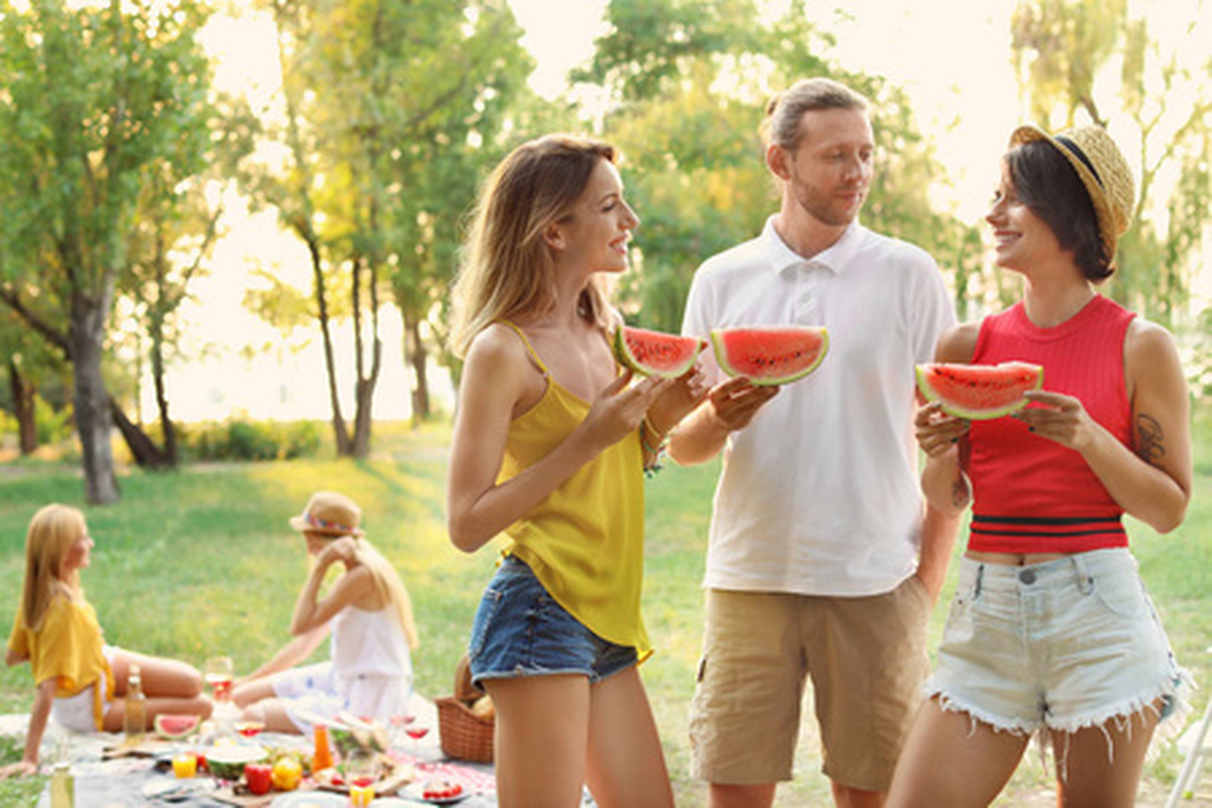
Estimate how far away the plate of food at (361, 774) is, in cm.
533.4
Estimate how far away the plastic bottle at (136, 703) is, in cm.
589.8
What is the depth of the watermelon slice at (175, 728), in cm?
614.1
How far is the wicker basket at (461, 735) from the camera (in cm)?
582.8
